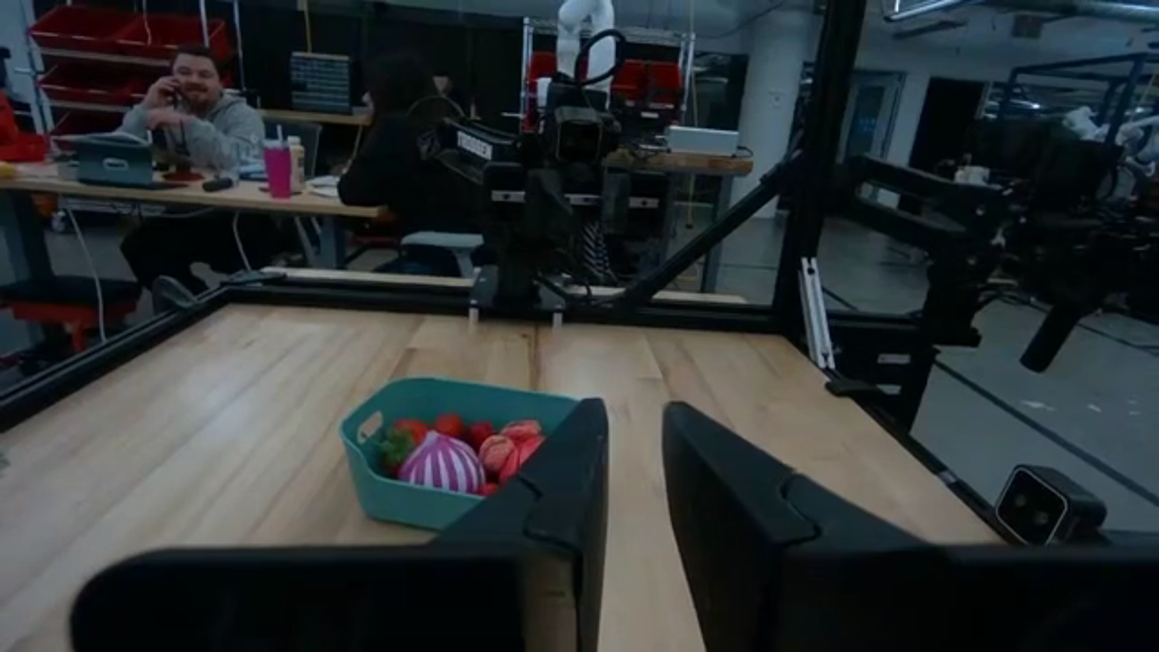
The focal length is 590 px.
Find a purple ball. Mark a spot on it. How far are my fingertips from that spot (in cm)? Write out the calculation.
Where the fingertips would meet: at (638, 434), depth ≈ 11.0 cm
Purple ball: at (444, 464), depth ≈ 36.8 cm
Forward = object depth − fingertip depth = 36.8 − 11.0 = 25.8 cm
Right of the fingertips ≈ -9.7 cm
Down from the fingertips ≈ 6.4 cm
Distance = √(forward² + right² + down²) = √(25.8² + (-9.7)² + 6.4²) = 28.3 cm
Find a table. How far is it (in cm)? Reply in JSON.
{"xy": [236, 194], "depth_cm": 209.2}
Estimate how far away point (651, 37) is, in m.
4.289
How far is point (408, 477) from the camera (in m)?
0.367
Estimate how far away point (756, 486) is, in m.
0.072
